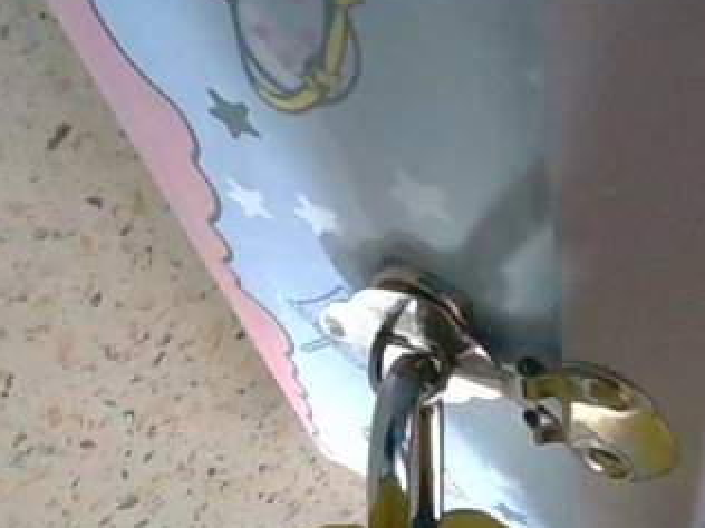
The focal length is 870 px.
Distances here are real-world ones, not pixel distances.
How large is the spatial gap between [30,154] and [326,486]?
0.425ft

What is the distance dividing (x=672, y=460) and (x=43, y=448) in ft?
0.332

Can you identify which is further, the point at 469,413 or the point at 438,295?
the point at 469,413

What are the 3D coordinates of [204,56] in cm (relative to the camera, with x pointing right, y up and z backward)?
(-1.4, 2.0, -8.4)

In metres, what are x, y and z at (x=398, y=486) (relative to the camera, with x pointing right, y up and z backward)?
(0.004, -0.021, -0.084)

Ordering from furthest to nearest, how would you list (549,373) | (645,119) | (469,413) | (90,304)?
(90,304), (469,413), (549,373), (645,119)

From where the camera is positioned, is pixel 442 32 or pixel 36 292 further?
pixel 36 292

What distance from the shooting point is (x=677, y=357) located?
2.87 inches

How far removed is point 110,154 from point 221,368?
0.056 metres

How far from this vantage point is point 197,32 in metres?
0.082

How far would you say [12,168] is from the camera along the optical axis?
117mm

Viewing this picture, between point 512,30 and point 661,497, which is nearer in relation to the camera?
point 512,30

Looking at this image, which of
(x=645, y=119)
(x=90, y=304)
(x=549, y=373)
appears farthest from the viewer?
(x=90, y=304)

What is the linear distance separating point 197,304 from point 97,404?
0.94 inches

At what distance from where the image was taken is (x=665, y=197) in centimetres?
6.0

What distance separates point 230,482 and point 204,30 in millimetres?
129

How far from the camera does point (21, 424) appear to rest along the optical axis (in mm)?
138

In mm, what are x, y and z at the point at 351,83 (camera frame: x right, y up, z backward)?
(0, 15, -72)

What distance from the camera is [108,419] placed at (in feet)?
0.499

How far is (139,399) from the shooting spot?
0.156m

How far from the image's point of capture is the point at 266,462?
0.642 ft

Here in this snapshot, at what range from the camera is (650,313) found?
71mm

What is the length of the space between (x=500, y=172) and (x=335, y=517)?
181 millimetres
